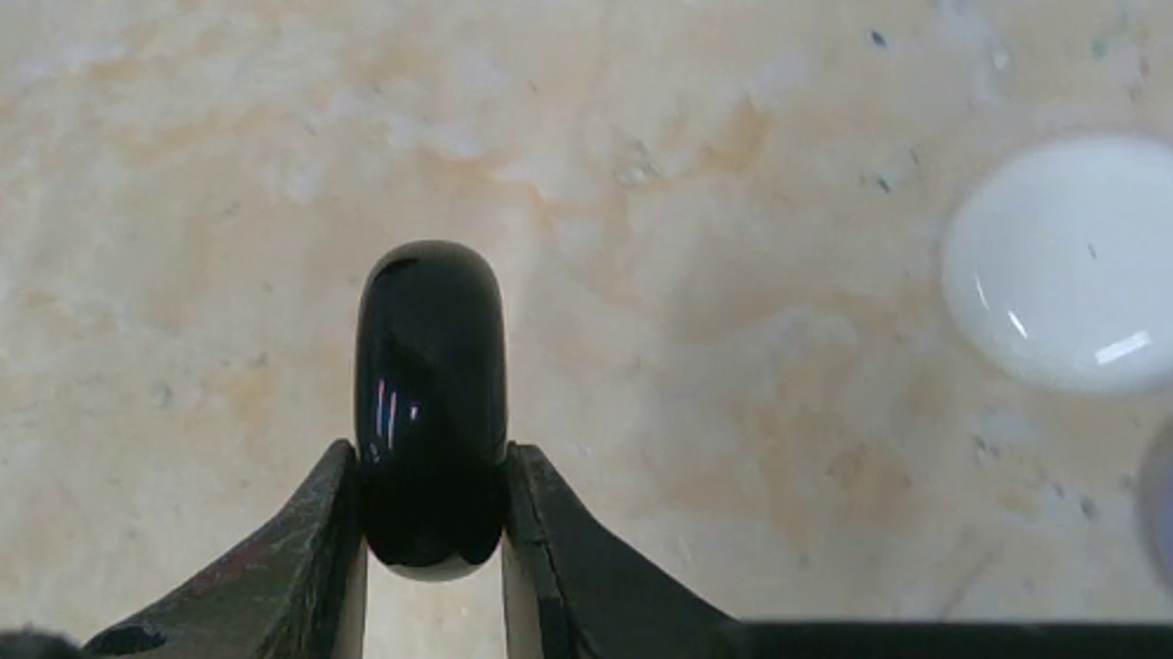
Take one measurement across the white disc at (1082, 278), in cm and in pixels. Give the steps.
True size ≈ 4.8 cm
Opposite edges: (1082, 137), (1082, 391)
Size in the image = 391 - 137 = 254 px
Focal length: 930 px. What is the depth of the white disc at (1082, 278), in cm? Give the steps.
Depth = focal length * true size / size in the image = 930 * 4.8 / 254 = 17.6 cm
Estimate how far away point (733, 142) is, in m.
0.222
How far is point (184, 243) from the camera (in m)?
0.312
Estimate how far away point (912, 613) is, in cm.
18.6
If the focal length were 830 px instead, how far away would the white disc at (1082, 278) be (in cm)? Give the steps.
Depth = focal length * true size / size in the image = 830 * 4.8 / 254 = 15.7 cm
